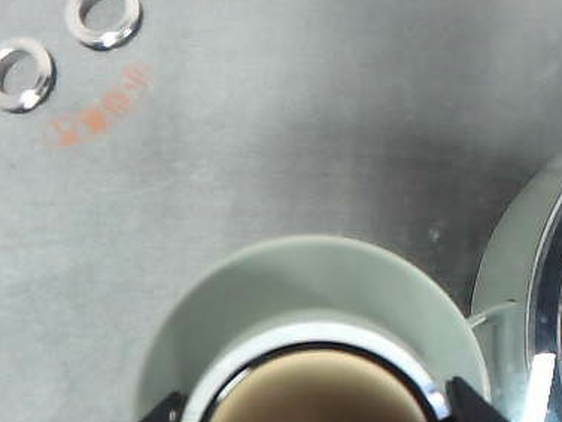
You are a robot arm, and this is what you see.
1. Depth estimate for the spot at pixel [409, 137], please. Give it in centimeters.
It's about 42.4 centimeters away.
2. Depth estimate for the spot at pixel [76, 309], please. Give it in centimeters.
It's about 43.2 centimeters away.
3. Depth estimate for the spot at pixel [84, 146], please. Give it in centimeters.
It's about 45.2 centimeters away.
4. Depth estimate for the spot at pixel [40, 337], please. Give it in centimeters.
It's about 43.1 centimeters away.
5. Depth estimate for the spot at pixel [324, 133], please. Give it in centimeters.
It's about 43.2 centimeters away.
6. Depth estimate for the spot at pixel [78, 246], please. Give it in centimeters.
It's about 44.0 centimeters away.
